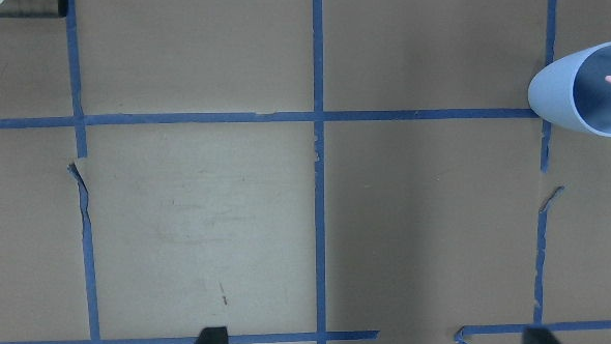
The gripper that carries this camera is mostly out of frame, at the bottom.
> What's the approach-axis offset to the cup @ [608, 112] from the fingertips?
about 30.8 centimeters
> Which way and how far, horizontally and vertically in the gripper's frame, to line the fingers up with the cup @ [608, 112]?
24.6 centimeters to the right, 7.5 centimeters up
